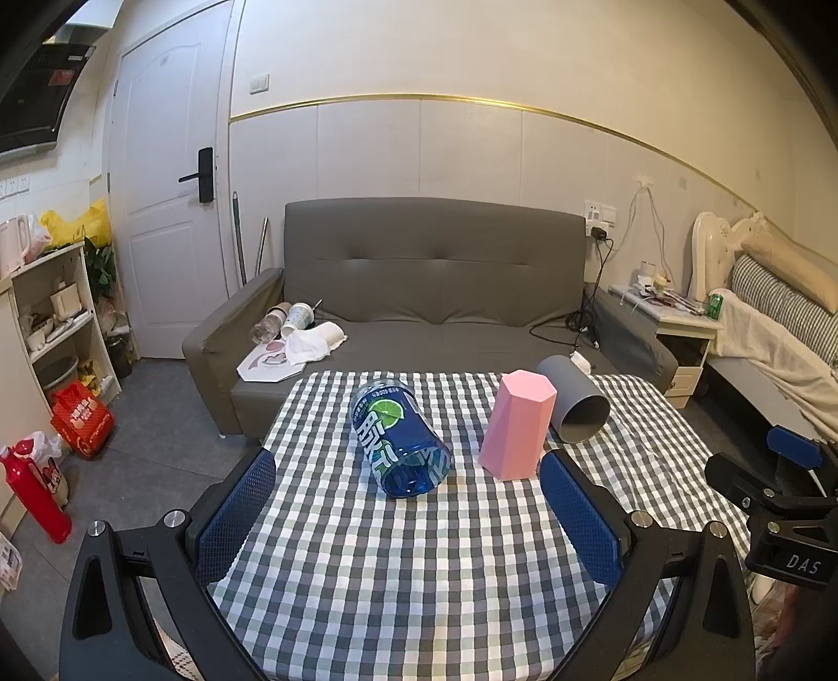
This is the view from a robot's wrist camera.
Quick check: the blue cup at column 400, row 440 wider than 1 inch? yes
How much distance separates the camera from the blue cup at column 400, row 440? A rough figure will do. It's about 26 centimetres away.
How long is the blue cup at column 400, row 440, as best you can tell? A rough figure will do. Probably 12 centimetres.
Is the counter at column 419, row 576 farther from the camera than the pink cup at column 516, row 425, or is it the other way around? It's the pink cup.
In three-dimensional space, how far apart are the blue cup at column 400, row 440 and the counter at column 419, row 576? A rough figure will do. 11 centimetres or so.
